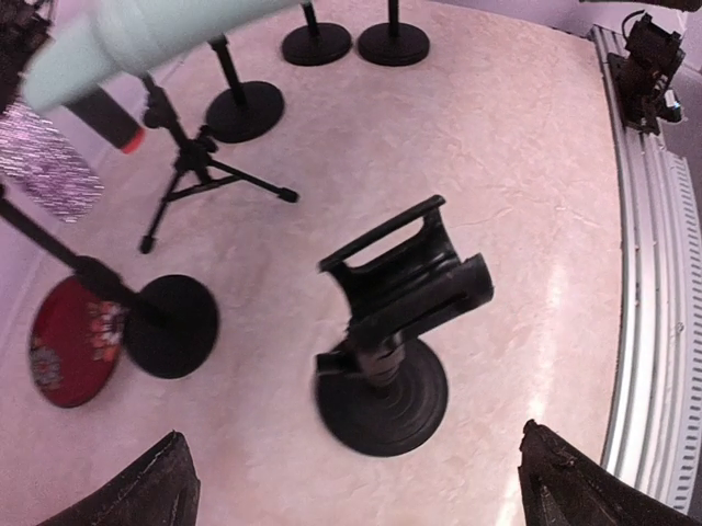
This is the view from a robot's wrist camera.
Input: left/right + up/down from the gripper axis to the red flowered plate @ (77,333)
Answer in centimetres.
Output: left: 31.7, down: 14.6
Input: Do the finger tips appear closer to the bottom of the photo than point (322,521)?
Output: no
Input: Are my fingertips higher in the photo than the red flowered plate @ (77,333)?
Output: no
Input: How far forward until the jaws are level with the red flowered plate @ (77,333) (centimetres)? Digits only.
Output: 23.2
